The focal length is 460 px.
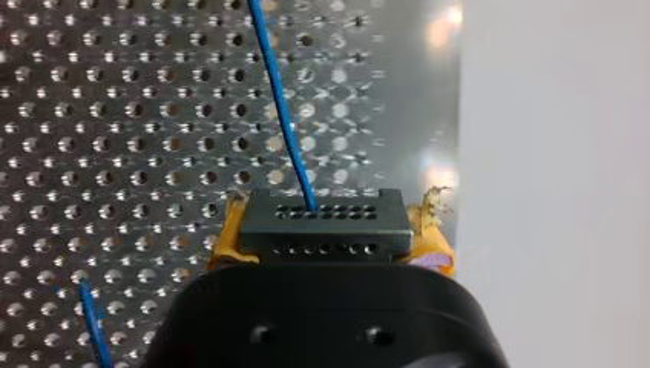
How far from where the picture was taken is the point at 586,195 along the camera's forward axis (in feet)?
0.978

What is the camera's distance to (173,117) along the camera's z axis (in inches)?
10.71

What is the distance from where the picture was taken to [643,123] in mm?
294

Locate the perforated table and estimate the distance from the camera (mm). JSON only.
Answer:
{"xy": [115, 115], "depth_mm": 270}

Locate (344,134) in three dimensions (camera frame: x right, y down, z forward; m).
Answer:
(0.013, -0.034, 0.279)

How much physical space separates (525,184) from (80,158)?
0.898ft

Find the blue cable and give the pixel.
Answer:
(282, 115)

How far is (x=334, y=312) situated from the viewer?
78 mm

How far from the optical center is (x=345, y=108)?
0.277 metres

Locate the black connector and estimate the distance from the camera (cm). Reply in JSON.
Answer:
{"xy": [324, 218], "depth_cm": 12.1}

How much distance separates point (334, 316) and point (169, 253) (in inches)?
8.97

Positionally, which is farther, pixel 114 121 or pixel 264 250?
pixel 114 121

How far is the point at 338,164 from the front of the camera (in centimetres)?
28.1

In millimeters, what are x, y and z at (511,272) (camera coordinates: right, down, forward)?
(123, 54, 302)

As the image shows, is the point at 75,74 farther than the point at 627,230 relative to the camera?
No

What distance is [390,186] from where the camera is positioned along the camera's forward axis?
11.20 inches

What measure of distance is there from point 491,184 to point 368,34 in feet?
0.398

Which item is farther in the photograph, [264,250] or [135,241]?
[135,241]

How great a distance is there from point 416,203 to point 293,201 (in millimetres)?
172

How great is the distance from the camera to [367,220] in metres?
0.119
